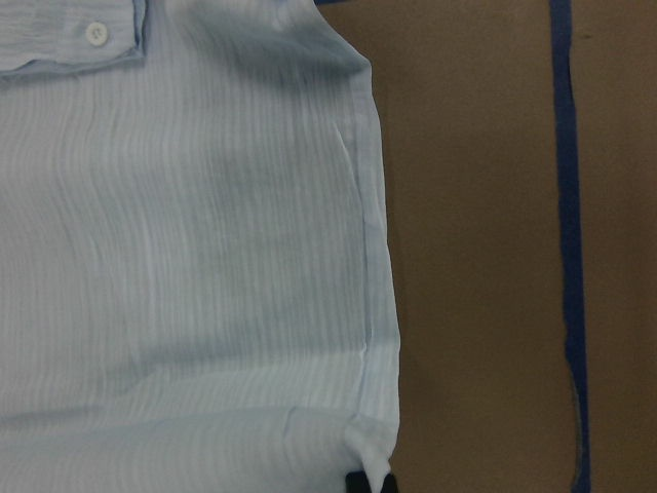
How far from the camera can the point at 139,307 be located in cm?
26.5

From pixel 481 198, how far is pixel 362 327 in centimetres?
8.8

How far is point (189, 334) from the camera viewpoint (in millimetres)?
259

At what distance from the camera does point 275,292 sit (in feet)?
0.825

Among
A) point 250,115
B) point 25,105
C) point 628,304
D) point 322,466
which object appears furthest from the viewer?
point 25,105

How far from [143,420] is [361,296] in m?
0.138

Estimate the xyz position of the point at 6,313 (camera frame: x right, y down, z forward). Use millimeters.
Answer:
(-190, 40, 278)

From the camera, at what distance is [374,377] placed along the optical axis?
23.9cm

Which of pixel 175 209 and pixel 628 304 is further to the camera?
pixel 175 209

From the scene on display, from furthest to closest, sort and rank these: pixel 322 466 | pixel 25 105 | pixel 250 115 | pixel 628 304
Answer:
pixel 25 105, pixel 250 115, pixel 628 304, pixel 322 466

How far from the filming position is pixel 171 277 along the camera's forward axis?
0.860 feet

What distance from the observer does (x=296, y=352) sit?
24.9cm

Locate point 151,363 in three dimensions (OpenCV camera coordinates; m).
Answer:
(-0.099, 0.065, 0.263)

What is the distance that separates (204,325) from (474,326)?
0.142 m

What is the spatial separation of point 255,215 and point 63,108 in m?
0.131

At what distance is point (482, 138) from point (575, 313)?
0.096 meters

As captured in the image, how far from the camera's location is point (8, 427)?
274mm

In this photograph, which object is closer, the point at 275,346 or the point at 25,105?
the point at 275,346

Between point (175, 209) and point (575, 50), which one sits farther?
point (175, 209)

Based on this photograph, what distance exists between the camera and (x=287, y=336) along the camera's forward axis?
0.821 ft

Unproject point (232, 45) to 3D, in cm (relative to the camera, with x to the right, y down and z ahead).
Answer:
(-5.2, -10.6, 25.4)

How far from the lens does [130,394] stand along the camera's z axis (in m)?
0.264

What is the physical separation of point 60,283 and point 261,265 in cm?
12.1
